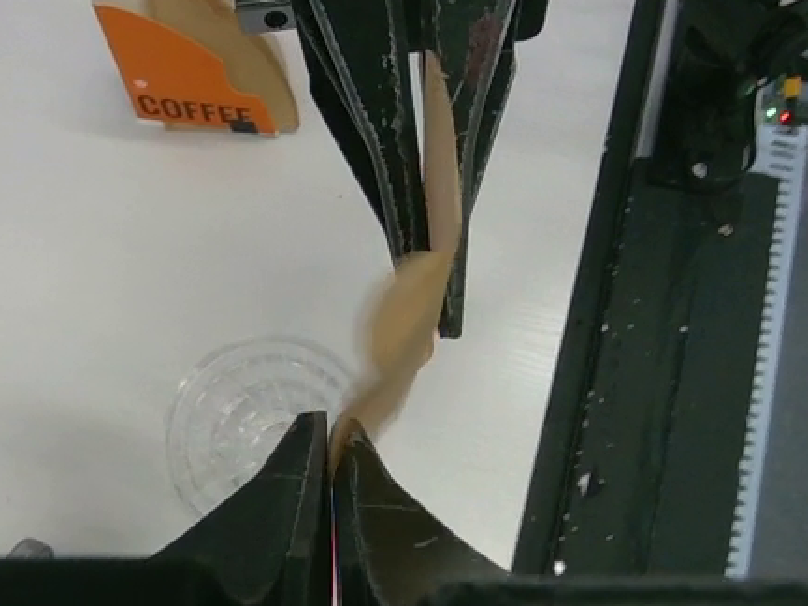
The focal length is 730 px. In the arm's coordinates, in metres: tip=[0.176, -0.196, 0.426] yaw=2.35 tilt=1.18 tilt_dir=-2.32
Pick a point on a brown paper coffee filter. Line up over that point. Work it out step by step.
Brown paper coffee filter: at (401, 328)
Going straight down, the gripper lands at: (397, 534)
Offset right in the image ≈ 0.015 m
Offset up in the image ≈ 0.021 m
Image right, in the arm's axes = (cos(yaw), sin(yaw)) = (cos(2.35), sin(2.35)) = (-0.703, 0.711)
Image up, in the arm's axes = (-sin(yaw), cos(yaw)) = (-0.711, -0.703)
Move = offset right × image right + offset up × image up = 0.015 × (-0.703, 0.711) + 0.021 × (-0.711, -0.703) = (-0.025, -0.004) m
Target = tip + move = (0.176, -0.196) + (-0.025, -0.004) = (0.151, -0.200) m
Distance to move = √((-0.025)² + (-0.004)²) = 0.025 m
Already lined up (within 0.02 m)? 0.025 ≥ 0.02, so no
